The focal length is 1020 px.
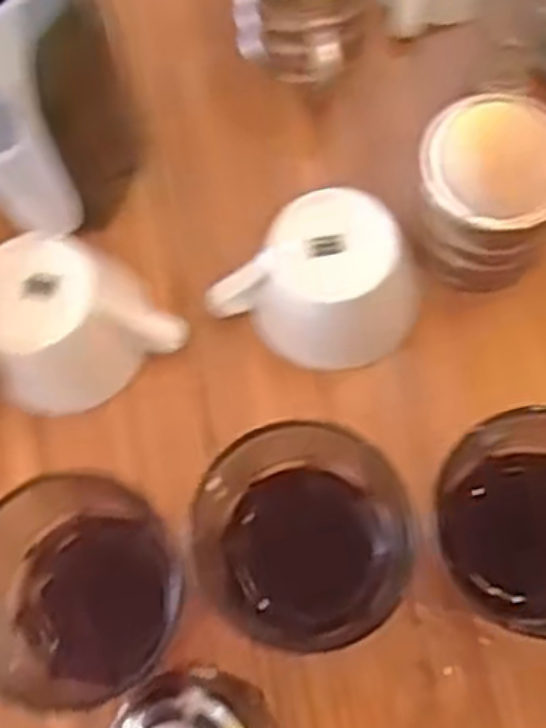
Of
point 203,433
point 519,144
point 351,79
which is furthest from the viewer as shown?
point 351,79

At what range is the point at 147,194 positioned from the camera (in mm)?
576

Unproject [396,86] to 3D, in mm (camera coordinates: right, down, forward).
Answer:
(73, -163, 586)

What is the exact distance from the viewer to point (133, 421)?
21.44 inches

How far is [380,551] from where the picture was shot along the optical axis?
1.450 ft

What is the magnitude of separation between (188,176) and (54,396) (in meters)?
0.146

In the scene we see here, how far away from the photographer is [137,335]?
1.726 feet

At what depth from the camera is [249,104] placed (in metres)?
0.591

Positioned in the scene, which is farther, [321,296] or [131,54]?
[131,54]

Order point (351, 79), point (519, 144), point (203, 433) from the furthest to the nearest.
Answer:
point (351, 79), point (203, 433), point (519, 144)

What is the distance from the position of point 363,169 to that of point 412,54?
83mm

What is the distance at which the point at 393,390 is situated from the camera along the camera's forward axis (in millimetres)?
533

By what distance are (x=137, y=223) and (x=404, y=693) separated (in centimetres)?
28.6

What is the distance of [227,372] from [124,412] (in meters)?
0.059

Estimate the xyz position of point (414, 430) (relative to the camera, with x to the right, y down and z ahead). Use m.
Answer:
(0.073, 0.034, 0.528)

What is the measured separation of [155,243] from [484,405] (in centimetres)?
20.2

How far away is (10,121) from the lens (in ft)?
1.261

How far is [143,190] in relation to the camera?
0.577m

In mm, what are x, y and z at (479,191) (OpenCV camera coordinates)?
(97, -81, 471)

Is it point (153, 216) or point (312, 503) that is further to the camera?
point (153, 216)

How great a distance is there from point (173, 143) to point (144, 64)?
59mm

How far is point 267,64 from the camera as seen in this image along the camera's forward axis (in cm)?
59.7

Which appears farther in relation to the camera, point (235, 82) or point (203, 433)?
point (235, 82)
